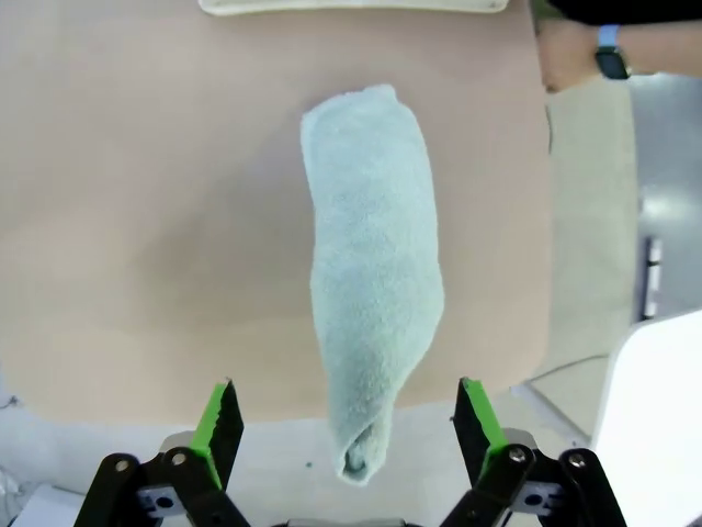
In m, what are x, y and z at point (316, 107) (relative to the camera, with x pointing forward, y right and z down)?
(0.306, -0.029, -0.134)

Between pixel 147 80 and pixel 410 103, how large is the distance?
0.228 m

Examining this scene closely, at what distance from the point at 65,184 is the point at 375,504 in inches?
64.22

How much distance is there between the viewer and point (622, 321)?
4.721 feet

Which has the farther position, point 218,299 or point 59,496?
point 59,496

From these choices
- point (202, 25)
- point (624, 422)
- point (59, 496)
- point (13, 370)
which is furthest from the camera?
point (59, 496)

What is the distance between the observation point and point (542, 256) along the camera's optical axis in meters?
0.351

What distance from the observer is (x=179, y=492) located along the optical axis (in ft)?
0.266

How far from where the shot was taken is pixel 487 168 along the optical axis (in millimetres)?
329

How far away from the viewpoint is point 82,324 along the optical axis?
31.7 centimetres

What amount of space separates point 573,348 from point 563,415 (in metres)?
0.886

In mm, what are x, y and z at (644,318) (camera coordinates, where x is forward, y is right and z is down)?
(1456, 1322, 212)

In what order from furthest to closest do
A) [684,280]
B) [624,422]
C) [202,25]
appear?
[684,280] → [624,422] → [202,25]

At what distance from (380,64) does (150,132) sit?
202 millimetres

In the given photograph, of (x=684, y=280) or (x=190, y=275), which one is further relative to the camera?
(x=684, y=280)

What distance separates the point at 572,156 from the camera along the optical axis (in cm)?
127.2

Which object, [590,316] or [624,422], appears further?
[590,316]

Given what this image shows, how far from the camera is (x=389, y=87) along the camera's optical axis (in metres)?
0.293

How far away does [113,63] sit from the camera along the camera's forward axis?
0.908 ft

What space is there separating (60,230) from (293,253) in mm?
224

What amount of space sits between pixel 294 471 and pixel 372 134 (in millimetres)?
1462

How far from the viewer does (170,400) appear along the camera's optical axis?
341 millimetres

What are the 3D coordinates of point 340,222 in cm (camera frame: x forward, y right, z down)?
(22.6, -0.7, -2.8)
